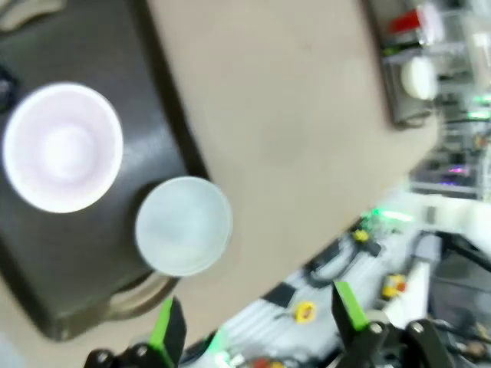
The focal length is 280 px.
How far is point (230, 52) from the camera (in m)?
0.386
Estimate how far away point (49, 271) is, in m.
0.270
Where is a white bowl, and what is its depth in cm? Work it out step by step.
Position in the image: (185, 222)
Edges: (184, 177), (184, 275)
Apparent size = 275 - 177 = 98 px
Real size ≈ 12.7 cm
Distance from the camera = focal length × real size / apparent size = 280 × 12.7 / 98 = 36.3 cm
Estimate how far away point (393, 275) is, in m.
1.150
